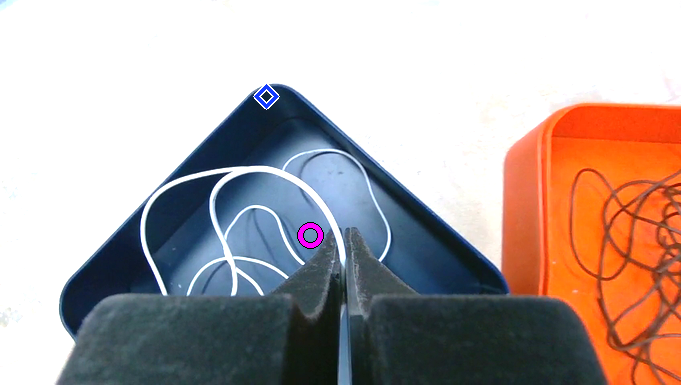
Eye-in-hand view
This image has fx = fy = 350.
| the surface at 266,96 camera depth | 20.6 centimetres |
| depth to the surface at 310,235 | 24.1 centimetres |
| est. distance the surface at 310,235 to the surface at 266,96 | 9.5 centimetres |
